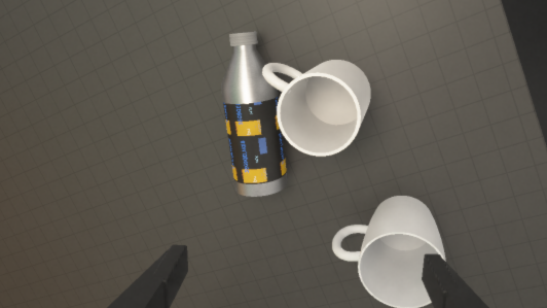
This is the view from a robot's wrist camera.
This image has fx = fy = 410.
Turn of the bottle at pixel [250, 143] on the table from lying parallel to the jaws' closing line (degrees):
83 degrees
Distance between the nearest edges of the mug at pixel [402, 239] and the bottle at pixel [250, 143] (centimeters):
8.0 cm
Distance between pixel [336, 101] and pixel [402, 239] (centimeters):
18.7 cm
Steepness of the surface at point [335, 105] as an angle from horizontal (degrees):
0 degrees
